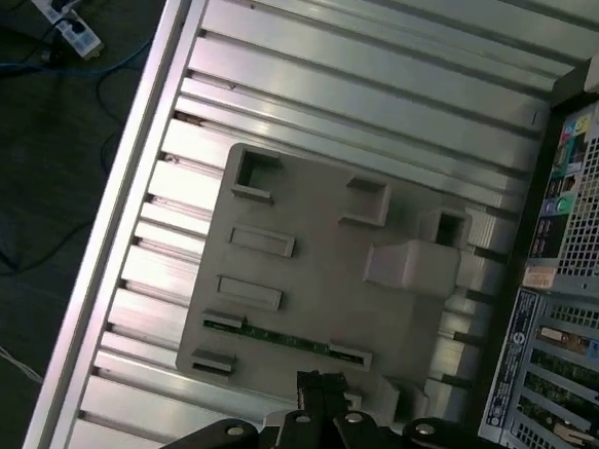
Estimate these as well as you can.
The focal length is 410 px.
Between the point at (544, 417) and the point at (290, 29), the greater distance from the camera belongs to the point at (290, 29).
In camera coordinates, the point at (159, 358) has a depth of 0.35 metres.
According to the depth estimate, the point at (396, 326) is 0.36 metres from the camera.
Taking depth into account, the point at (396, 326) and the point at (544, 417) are 0.13 metres apart.
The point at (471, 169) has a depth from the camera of 0.37 metres.
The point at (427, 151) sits 0.37 metres from the camera.
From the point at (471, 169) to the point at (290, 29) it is 0.21 metres.
